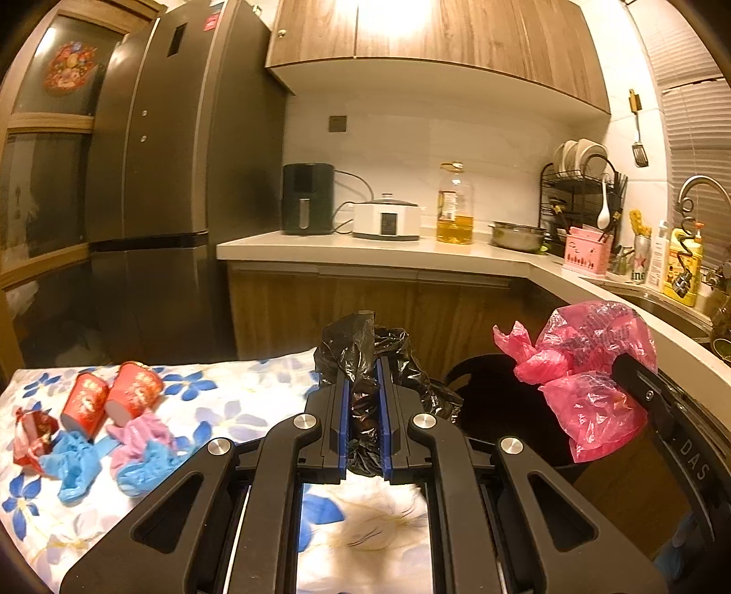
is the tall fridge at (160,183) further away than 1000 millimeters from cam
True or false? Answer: False
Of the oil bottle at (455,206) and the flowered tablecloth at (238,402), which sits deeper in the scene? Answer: The oil bottle
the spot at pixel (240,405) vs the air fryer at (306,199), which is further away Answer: The air fryer at (306,199)
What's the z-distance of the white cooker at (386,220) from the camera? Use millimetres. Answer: 981 millimeters
